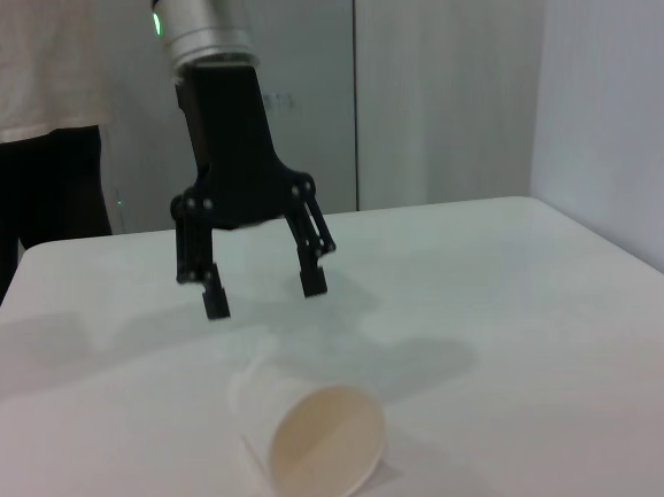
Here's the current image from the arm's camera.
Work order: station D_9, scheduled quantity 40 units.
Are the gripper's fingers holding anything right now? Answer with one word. No
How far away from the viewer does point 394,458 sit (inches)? Approximately 16.9 inches.
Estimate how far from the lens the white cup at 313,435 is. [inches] Approximately 16.9 inches.
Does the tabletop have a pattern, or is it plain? The tabletop is plain white, with only some soft shadows on it.
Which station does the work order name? Station D_9
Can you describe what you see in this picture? A black two-fingered robot gripper hangs open above a white table where a white cup lies on its side, with part of a person standing in the background at the left.
